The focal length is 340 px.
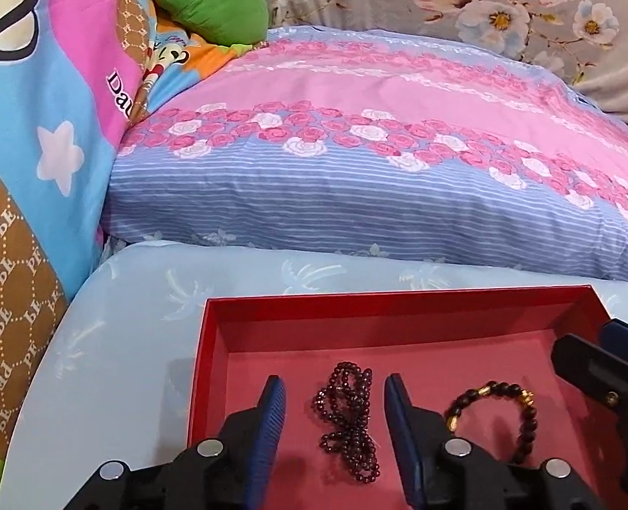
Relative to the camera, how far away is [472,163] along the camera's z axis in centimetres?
30.1

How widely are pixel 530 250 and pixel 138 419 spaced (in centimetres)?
33.5

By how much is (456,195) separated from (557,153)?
0.246 meters

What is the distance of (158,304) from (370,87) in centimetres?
39.9

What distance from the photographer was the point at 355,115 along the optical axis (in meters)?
0.356

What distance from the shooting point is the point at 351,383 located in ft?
0.527

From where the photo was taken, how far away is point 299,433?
0.512 feet

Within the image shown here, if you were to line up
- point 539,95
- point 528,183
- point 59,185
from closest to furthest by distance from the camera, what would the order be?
point 59,185 → point 528,183 → point 539,95

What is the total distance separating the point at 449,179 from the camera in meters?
0.273

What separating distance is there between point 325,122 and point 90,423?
330 mm

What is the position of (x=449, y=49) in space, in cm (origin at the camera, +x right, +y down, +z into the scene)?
(34.9, -56.8, 74.9)

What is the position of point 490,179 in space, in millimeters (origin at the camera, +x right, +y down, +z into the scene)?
(160, -73, 280)

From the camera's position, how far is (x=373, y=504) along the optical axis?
5.07 inches

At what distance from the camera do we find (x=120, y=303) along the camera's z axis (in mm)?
215

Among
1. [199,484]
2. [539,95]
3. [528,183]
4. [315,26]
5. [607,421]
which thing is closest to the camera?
[199,484]

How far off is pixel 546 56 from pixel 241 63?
0.884m

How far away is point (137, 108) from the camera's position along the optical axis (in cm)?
33.0

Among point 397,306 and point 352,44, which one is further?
point 352,44

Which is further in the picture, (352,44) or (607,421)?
(352,44)

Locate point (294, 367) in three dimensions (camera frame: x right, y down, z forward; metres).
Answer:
(-0.011, 0.062, 0.182)

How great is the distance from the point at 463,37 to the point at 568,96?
339 millimetres

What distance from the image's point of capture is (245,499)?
0.059 m

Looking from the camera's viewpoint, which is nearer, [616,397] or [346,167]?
[616,397]
